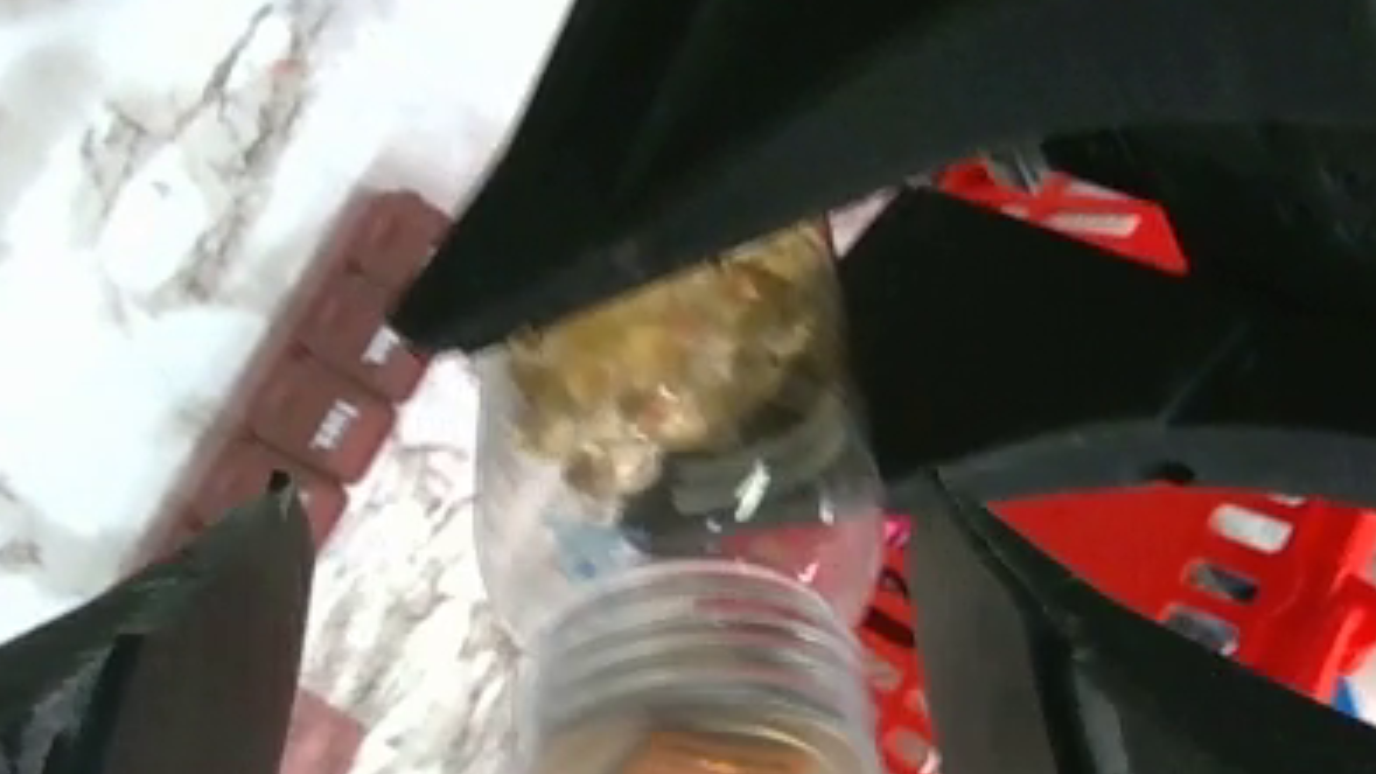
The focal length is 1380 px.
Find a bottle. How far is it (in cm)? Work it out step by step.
Location: (677, 523)
Edge pixels: (491, 590), (878, 528)
Span in the image = √((878 - 491)² + (590 - 528)²) = 392 px
Real span ≈ 4.7 cm
Distance = focal length · real span / span in the image = 1380 · 4.7 / 392 = 16.5 cm
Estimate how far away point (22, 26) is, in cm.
34.8
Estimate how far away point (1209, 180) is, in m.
0.168
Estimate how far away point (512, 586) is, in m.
0.161
